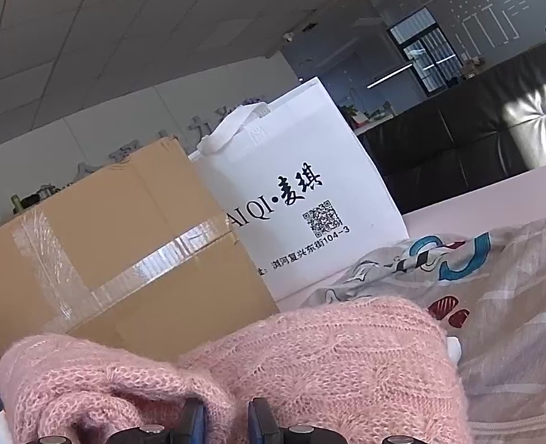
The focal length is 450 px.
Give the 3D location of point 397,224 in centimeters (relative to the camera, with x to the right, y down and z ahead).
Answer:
(18.3, 0.0, 65.3)

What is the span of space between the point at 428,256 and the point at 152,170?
12.66 inches

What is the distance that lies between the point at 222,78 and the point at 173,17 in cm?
187.3

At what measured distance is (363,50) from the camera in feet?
20.281

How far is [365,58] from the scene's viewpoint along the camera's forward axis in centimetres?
620.6

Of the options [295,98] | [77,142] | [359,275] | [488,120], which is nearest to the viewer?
[359,275]

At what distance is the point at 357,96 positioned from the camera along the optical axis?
6.301 metres

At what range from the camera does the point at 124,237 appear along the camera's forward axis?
490 mm

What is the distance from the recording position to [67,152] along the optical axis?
4.155 meters

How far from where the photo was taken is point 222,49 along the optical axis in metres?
5.100

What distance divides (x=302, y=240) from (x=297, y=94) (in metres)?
0.208

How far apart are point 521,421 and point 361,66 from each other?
6611 mm

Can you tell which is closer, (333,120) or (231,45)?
(333,120)

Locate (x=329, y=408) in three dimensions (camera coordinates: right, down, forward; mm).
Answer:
(18, 55, 127)

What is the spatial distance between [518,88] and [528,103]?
58 millimetres

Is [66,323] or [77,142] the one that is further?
[77,142]

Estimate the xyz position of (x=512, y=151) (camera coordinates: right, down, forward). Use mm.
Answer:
(810, -264, 1384)

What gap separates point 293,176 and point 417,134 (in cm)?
119.0

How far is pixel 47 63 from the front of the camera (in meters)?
3.109

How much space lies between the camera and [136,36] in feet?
11.947

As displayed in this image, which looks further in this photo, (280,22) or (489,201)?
(280,22)

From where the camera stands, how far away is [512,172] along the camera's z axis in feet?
4.581

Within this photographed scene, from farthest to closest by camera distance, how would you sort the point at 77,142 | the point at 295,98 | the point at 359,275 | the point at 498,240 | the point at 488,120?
1. the point at 77,142
2. the point at 488,120
3. the point at 295,98
4. the point at 359,275
5. the point at 498,240
